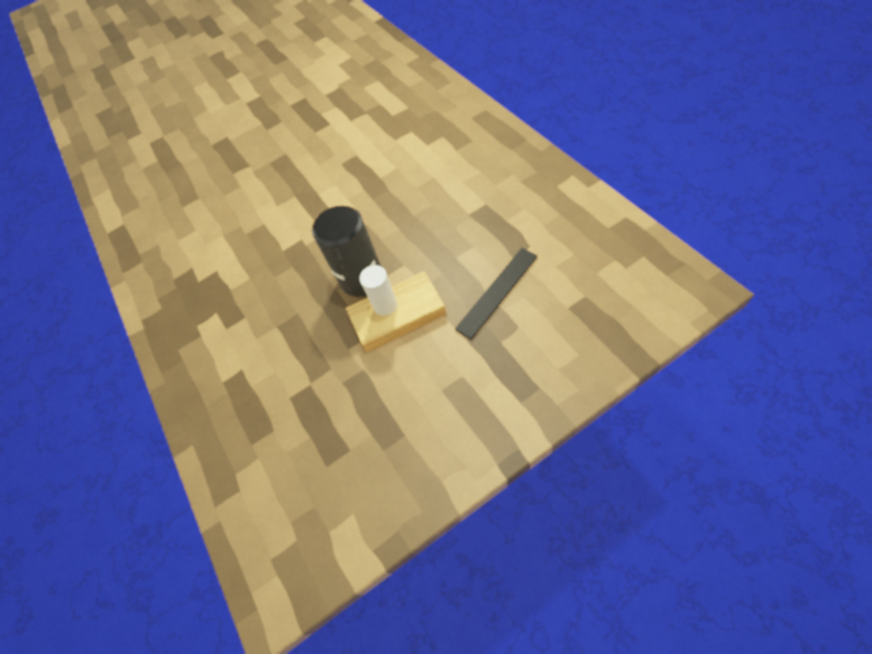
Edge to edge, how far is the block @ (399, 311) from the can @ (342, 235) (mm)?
17 millimeters
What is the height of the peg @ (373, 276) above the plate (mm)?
67 millimeters
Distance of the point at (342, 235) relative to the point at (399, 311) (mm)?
125 millimeters
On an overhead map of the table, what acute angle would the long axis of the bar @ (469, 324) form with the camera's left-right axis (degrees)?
52 degrees
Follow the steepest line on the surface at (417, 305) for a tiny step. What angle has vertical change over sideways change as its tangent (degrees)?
0 degrees
